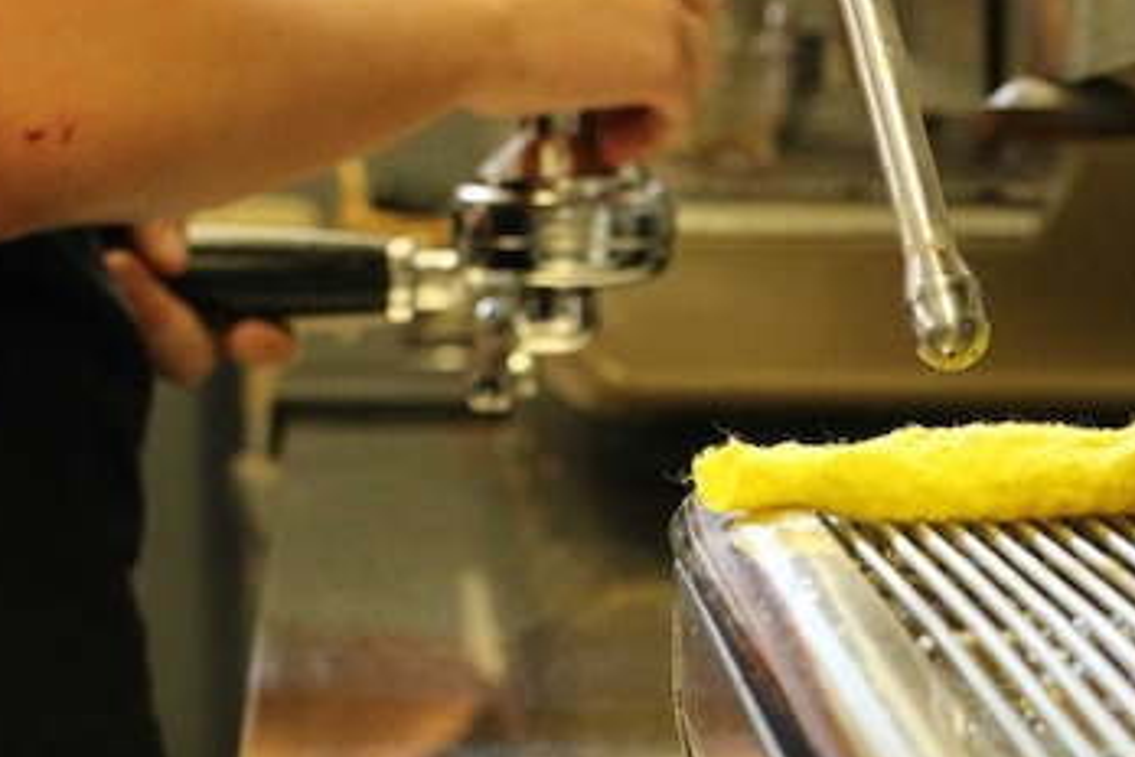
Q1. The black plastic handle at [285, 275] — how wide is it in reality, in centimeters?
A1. Looks like 2.8 centimeters.

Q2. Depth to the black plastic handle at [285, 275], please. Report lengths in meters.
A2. Roughly 1.542 meters from the viewpoint.

